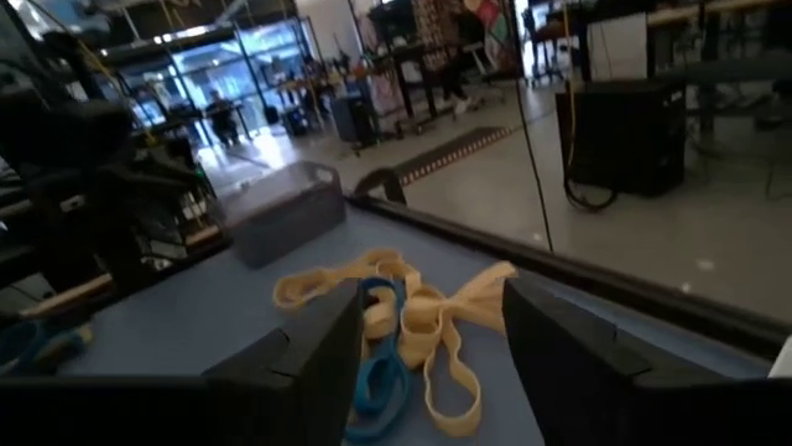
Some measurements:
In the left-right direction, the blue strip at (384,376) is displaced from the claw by 0.9 inches left.
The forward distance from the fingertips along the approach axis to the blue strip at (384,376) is 6.3 inches.
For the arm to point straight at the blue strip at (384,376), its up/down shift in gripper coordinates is 6.6 inches down.
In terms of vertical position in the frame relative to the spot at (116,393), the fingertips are further up.
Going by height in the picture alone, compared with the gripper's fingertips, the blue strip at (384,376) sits lower.
